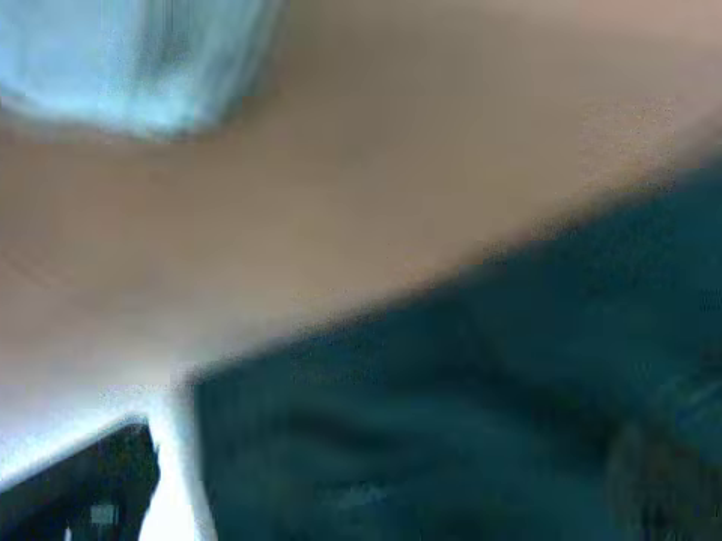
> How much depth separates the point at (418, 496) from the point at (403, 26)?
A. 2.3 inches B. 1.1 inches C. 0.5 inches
A
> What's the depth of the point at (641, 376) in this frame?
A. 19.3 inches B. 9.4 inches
B
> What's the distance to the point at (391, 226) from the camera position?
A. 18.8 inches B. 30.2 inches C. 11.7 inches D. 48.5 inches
C
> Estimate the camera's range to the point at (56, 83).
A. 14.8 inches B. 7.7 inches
A
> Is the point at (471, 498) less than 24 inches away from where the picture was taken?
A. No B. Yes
B
